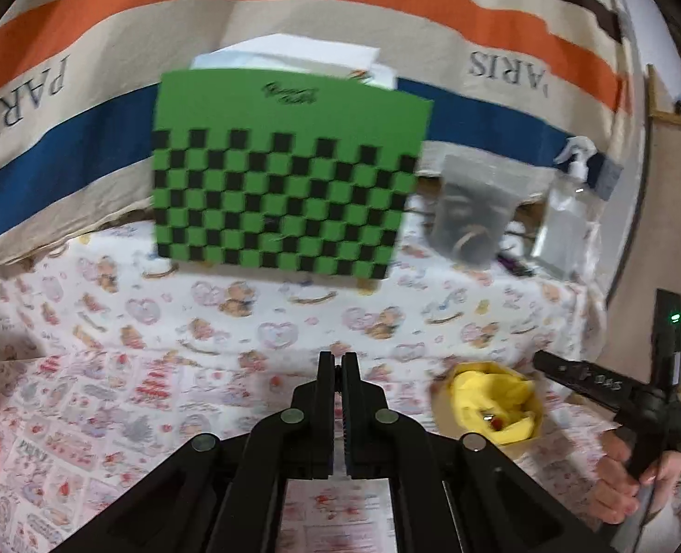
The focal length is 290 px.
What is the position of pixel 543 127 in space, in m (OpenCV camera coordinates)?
(0.259, -0.192, 0.257)

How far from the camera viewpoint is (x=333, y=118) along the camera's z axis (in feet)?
0.50

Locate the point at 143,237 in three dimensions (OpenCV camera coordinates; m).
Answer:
(-0.169, -0.035, 0.202)

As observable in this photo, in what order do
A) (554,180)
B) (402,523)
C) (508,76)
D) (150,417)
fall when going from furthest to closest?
(554,180), (508,76), (150,417), (402,523)

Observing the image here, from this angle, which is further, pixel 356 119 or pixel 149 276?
pixel 149 276

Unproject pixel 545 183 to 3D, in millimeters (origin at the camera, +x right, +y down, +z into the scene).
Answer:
(289, -133, 309)

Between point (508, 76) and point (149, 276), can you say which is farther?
point (508, 76)

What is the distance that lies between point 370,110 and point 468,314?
0.22 metres

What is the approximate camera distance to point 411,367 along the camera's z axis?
0.973 ft

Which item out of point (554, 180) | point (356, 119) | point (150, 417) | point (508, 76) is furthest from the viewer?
point (554, 180)

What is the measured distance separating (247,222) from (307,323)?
0.11 metres

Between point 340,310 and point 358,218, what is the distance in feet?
0.30

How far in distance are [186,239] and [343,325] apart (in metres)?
0.15

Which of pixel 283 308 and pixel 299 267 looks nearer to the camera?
pixel 299 267

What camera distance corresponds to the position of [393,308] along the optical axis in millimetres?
254

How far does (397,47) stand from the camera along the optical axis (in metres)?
0.22

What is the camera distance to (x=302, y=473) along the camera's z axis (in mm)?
64

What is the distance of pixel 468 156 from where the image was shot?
303mm

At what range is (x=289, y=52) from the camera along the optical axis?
0.519 feet

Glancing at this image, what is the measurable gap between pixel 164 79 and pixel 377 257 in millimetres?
194

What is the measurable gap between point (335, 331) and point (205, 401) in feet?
0.47

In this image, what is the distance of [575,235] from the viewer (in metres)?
0.31

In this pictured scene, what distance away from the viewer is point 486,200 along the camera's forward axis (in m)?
0.24
